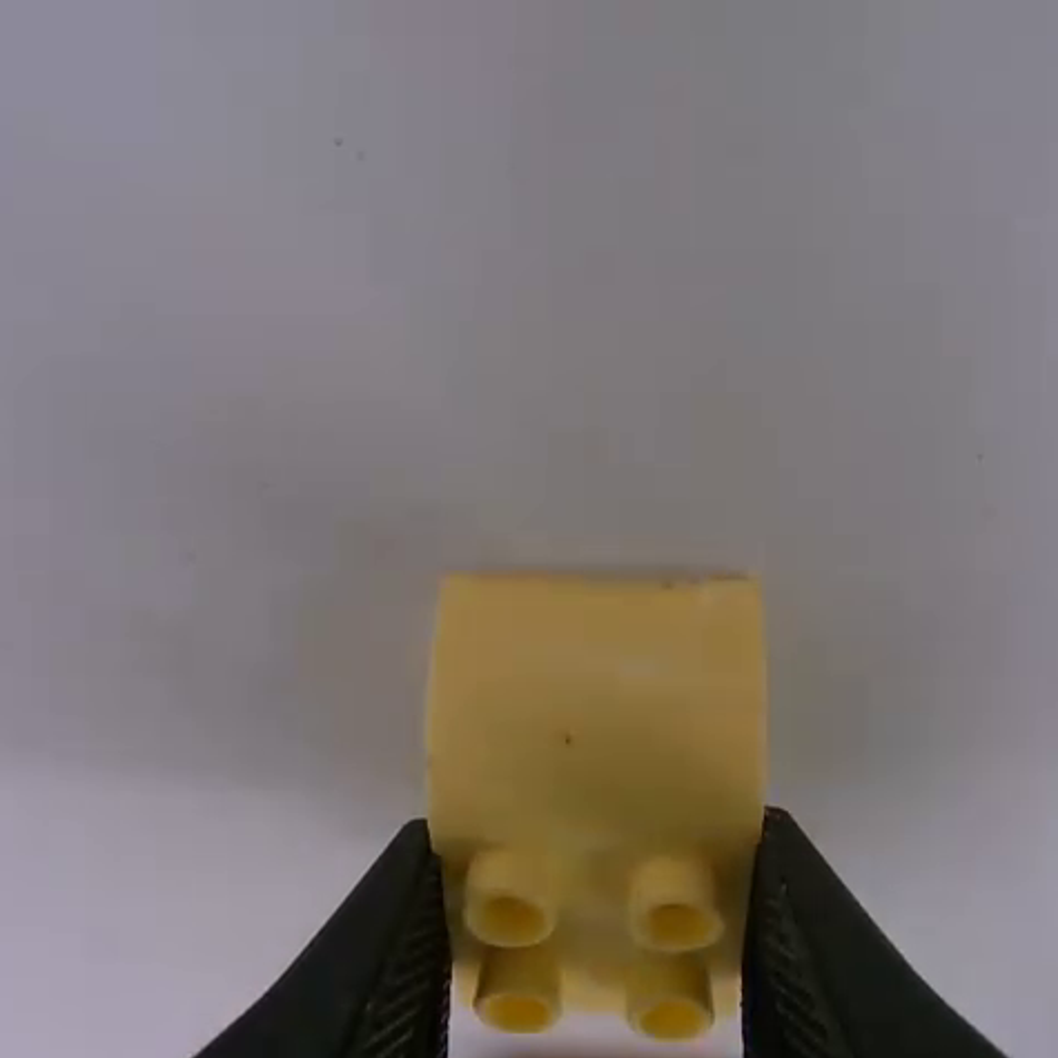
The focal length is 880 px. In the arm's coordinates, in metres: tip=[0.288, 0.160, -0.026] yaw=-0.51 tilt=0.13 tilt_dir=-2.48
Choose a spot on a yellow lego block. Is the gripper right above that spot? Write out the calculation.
Yellow lego block: at (595, 713)
Going straight down, the gripper lands at: (597, 784)
Offset right in the picture ≈ 0.000 m
Offset up in the picture ≈ 0.021 m
Picture right, in the arm's axes = (cos(yaw), sin(yaw)) = (cos(-0.51), sin(-0.51)) = (0.873, -0.488)
Picture up, in the arm's axes = (-sin(yaw), cos(yaw)) = (0.488, 0.873)
Move = offset right × picture right + offset up × picture up = 0.000 × (0.873, -0.488) + 0.021 × (0.488, 0.873) = (0.010, 0.018) m
New position = tip + move = (0.288, 0.160) + (0.010, 0.018) = (0.298, 0.178) m
Length of the move = √(0.010² + 0.018²) = 0.021 m
Lined up (within 0.02 m)? 0.021 ≥ 0.02, so no
